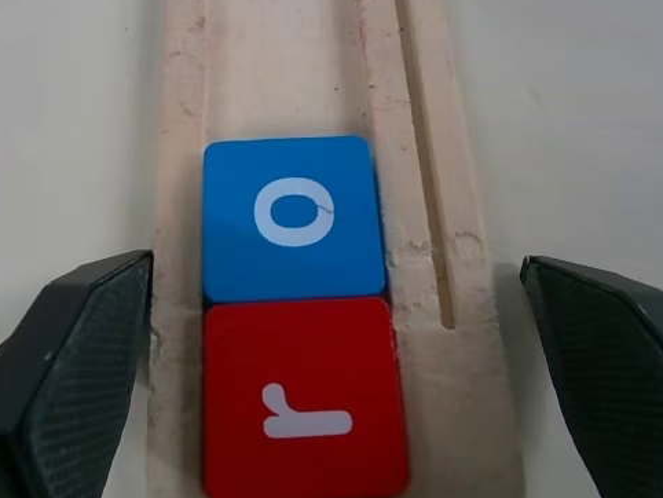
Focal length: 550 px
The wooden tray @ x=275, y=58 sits 12 centimetres from the camera.
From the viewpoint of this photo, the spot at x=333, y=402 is 9 centimetres away.
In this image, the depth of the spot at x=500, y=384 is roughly 9 centimetres.
